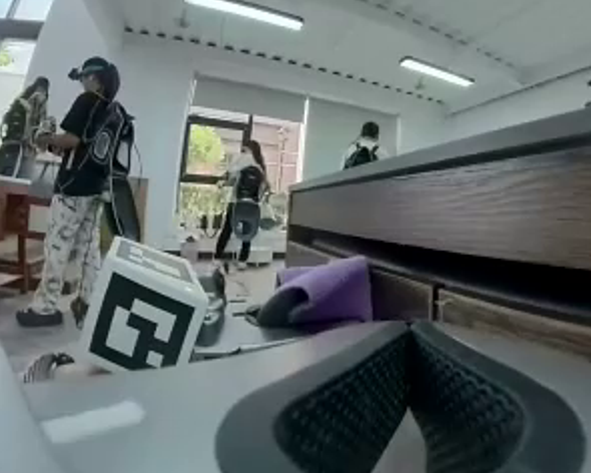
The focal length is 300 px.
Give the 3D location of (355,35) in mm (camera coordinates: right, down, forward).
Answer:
(594, -2457, 3200)

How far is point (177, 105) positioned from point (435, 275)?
15.487 feet

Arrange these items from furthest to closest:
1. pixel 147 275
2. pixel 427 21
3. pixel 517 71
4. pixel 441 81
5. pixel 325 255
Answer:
pixel 441 81 > pixel 517 71 > pixel 427 21 > pixel 325 255 > pixel 147 275

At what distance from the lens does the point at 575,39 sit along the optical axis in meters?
2.00

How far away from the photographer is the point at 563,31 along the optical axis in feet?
6.45

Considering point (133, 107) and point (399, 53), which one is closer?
point (399, 53)

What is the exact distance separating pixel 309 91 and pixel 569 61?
3.89m

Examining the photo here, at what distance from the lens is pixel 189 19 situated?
11.025 ft

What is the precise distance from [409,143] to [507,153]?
5.22m

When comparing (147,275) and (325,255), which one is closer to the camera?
(147,275)

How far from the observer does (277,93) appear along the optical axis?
14.890 ft

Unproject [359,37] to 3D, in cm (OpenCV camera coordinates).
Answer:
(65.3, -245.8, 323.0)

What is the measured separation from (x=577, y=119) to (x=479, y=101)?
203.18 inches

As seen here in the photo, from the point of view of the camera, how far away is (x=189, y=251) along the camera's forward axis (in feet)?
13.43

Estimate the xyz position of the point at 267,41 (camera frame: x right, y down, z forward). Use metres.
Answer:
(-0.529, -2.535, 3.684)

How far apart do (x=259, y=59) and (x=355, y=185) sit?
15.495 ft

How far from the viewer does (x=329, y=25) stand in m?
3.09

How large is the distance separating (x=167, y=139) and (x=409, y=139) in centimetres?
378.9

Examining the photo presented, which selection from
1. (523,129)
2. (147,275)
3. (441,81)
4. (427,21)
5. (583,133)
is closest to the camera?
(583,133)

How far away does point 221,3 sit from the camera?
96.75 inches

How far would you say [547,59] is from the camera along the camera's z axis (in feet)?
8.44

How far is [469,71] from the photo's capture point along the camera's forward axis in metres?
3.32

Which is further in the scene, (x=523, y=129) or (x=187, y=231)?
(x=187, y=231)
